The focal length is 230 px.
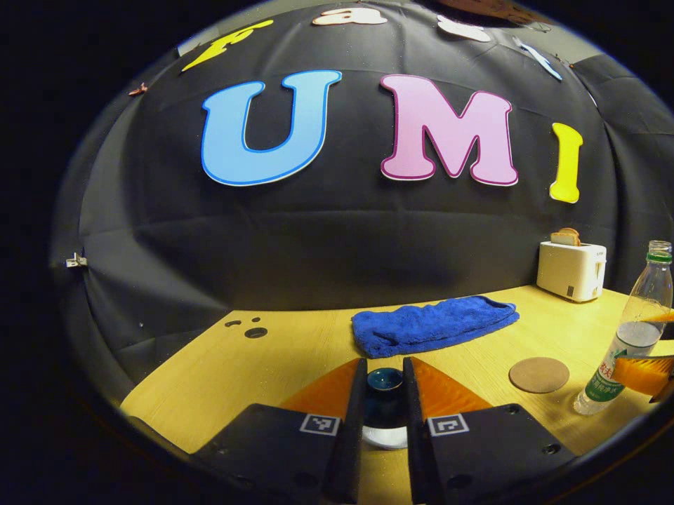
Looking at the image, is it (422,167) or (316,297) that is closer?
(422,167)

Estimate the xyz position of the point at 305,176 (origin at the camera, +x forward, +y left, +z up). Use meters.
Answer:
(0.432, 0.070, 0.174)

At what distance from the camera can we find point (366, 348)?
0.343 metres

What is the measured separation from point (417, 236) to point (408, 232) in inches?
0.96

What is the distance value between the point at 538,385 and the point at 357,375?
0.263 metres

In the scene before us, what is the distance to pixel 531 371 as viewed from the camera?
0.180 metres

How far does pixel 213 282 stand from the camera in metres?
0.536

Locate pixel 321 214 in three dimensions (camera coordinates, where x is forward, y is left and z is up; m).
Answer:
(0.461, 0.034, 0.088)

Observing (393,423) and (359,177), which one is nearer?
(393,423)

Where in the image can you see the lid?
(384,384)

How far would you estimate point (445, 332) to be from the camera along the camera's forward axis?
1.098 feet

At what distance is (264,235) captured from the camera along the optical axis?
0.481 m

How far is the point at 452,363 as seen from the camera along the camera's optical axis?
26.9 cm

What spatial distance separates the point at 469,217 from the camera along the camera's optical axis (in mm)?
443

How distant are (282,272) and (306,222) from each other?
14.8 centimetres

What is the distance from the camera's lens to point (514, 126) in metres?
0.350

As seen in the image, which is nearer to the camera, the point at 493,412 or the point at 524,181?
the point at 493,412

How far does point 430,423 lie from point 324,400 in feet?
0.169
